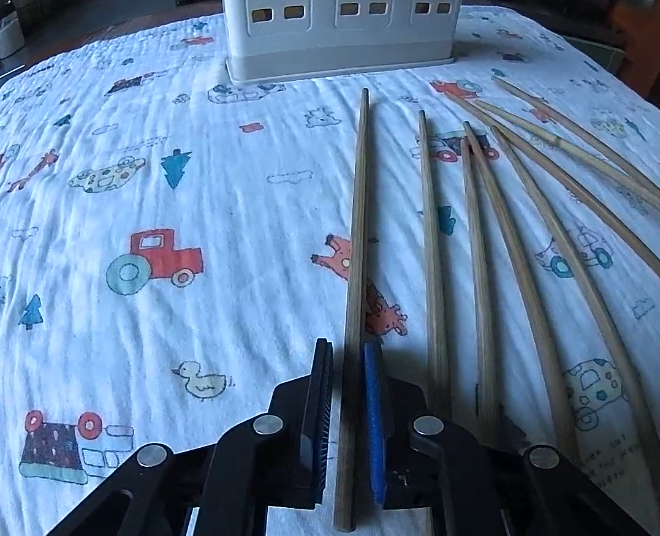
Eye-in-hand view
Where along the depth axis is pixel (341, 330), counting from the camera, in cm? Answer in JSON. Answer: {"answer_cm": 13.6}
Where along the depth axis is pixel (84, 408), counting from the camera, in cm? Answer in JSON. Answer: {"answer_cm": 11.2}
Where along the depth axis is pixel (236, 212), counting from the camera, in cm? Answer in JSON. Answer: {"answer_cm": 16.9}
Where along the depth axis is pixel (398, 409), counting from the camera, in cm? Answer in JSON. Answer: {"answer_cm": 9.1}
Where along the depth axis is pixel (100, 102), counting from the camera, in cm? Answer in JSON. Answer: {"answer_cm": 24.5}
Where along the depth axis is pixel (445, 174), counting from the camera, in cm? Answer in JSON. Answer: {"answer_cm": 18.7}
depth of pixel (269, 3)
(in cm) Answer in JSON. Answer: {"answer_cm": 20.5}
Report the point-to-point distance between pixel (398, 409) and pixel (236, 212). (in cm) Answer in JSON. Answer: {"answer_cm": 11.6}
